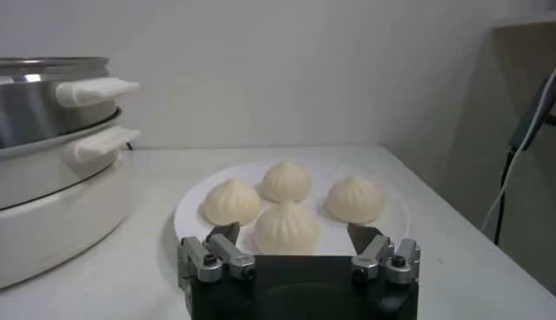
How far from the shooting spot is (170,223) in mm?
411

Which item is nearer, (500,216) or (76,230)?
(76,230)

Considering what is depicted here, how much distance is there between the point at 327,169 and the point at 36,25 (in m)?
0.681

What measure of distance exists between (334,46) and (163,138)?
459mm

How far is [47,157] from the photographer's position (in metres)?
0.281

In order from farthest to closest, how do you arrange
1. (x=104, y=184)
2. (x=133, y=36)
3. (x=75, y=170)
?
(x=133, y=36), (x=104, y=184), (x=75, y=170)

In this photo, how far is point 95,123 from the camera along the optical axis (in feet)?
1.072

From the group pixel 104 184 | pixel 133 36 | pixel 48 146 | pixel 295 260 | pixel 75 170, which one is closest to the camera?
pixel 295 260

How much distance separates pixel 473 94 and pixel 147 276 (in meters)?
0.787

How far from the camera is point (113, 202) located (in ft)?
1.218

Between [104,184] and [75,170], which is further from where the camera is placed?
[104,184]

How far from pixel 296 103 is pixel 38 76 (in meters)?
0.497

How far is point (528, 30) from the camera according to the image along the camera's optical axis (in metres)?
0.637

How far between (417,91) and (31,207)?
737 mm

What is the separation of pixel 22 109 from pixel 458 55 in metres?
0.788

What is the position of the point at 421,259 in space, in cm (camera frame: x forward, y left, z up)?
(33.6, -16.7, -11.7)

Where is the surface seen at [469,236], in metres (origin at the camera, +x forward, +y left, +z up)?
(0.379, -0.253, -0.100)

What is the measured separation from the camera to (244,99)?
67.2 cm

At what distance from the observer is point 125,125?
681mm

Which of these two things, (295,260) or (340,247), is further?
(340,247)

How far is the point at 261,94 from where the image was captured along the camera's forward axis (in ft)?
2.193

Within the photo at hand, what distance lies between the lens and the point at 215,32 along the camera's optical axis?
2.021 ft

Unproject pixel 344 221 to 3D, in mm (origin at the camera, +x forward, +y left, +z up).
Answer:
(389, -86, -82)
